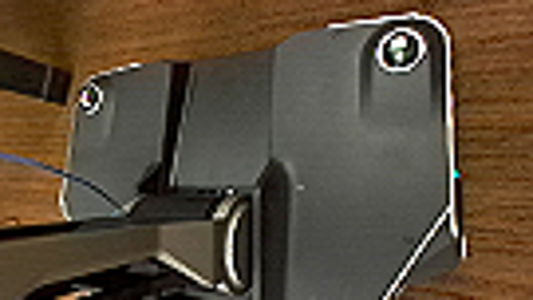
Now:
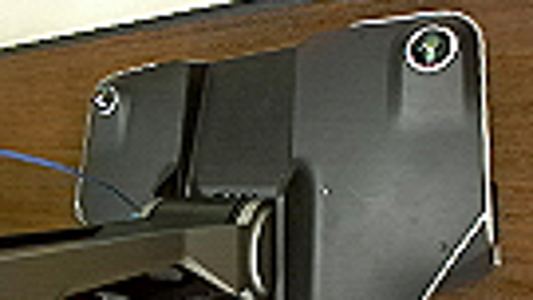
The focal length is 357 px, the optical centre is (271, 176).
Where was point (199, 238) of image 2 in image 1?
[175, 234]
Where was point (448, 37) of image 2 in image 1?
[416, 40]
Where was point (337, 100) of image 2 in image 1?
[312, 100]
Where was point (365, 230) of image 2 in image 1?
[337, 226]
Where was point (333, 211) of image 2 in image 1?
[308, 207]
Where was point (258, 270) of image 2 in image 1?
[234, 263]
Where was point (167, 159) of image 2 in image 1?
[151, 158]
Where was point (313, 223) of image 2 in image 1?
[289, 218]
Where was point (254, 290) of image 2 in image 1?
[230, 282]
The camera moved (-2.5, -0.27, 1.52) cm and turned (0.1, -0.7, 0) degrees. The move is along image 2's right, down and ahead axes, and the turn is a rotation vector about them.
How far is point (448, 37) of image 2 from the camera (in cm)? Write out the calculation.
In image 1: (416, 40)
Lens distortion: small
Without the rotation = (416, 40) rotated by (-0.1, 0.7, 0) degrees = (421, 40)
Parallax in x = 421 - 448 = -27 px
Pixels from centre = 421 - 271 = 150 px
Depth = (focal length · move right - pixels from centre · move ahead) / parallax = (357 · (-2.5) - 150 · 1.52) / (-27) = (-892.5 - 228) / (-27) = -1120.5 / (-27) = 41.5 cm
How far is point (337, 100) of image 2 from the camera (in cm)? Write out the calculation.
In image 1: (312, 100)
Lens distortion: small
Without the rotation = (312, 100) rotated by (-0.1, 0.7, 0) degrees = (316, 101)
Parallax in x = 316 - 337 = -21 px
Pixels from centre = 316 - 271 = 45 px
Depth = (focal length · move right - pixels from centre · move ahead) / parallax = (357 · (-2.5) - 45 · 1.52) / (-21) = (-892.5 - 68.4) / (-21) = -960.9 / (-21) = 45.8 cm
